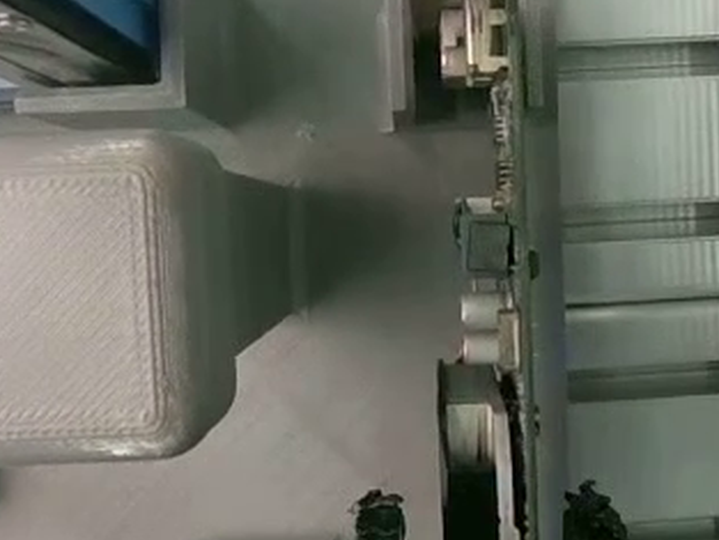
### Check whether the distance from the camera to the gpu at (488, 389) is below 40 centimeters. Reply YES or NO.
YES

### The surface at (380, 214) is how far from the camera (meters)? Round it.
0.22

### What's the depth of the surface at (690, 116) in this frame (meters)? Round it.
0.22

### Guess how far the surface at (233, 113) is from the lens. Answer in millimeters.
214

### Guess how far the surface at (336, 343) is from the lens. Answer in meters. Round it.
0.22

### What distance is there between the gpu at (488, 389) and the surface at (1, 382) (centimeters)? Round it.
9

